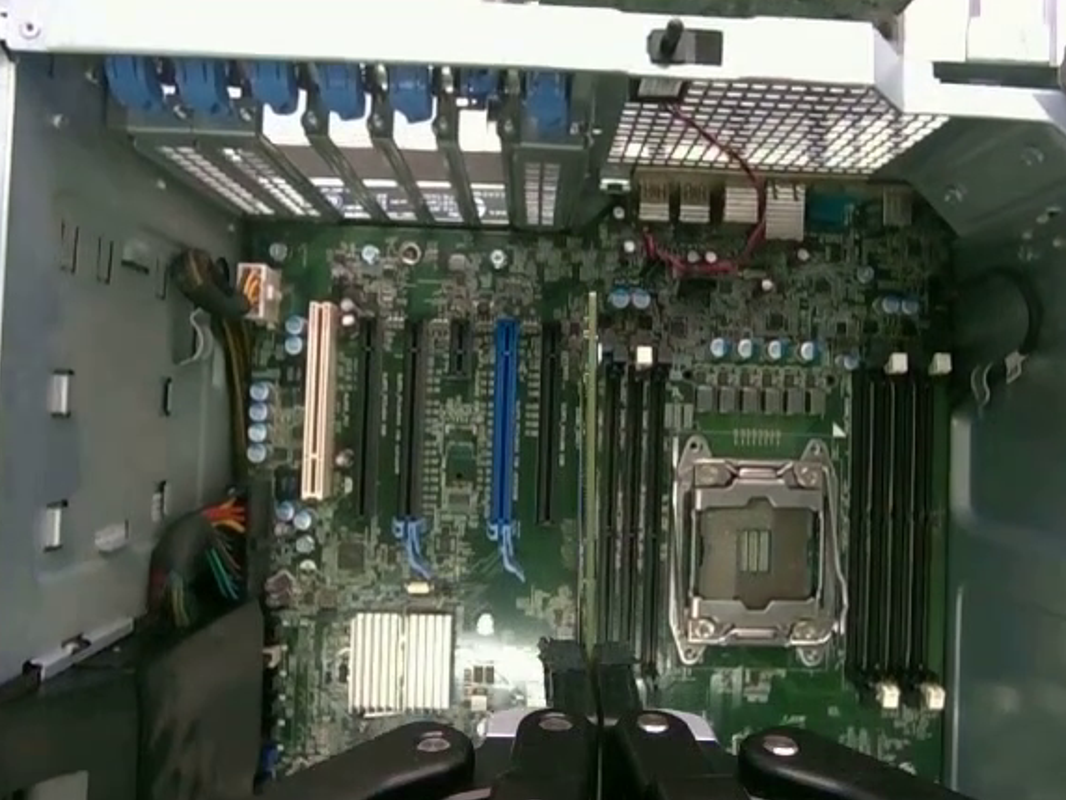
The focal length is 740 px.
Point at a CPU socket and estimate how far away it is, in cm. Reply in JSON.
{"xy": [753, 545], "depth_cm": 33.1}
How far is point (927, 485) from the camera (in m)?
0.335
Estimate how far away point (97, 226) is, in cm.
22.5
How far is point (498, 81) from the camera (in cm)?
22.0
